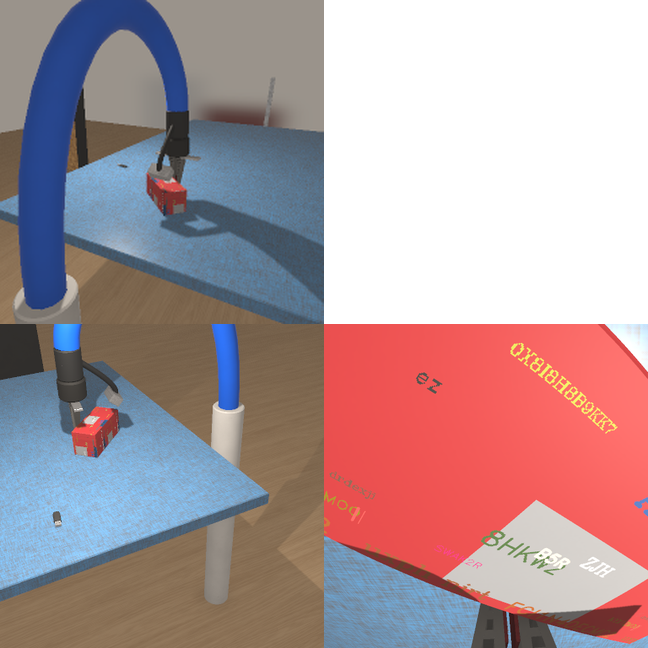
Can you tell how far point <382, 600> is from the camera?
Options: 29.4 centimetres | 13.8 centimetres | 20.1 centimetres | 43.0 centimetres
20.1 centimetres
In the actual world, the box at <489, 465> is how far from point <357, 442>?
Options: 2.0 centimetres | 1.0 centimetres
2.0 centimetres
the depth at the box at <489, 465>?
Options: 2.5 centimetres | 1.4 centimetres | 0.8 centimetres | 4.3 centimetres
4.3 centimetres
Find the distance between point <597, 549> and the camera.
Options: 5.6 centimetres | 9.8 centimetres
5.6 centimetres
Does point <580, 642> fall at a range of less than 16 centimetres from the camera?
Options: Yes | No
No
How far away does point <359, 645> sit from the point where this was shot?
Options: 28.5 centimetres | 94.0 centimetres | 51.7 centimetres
28.5 centimetres
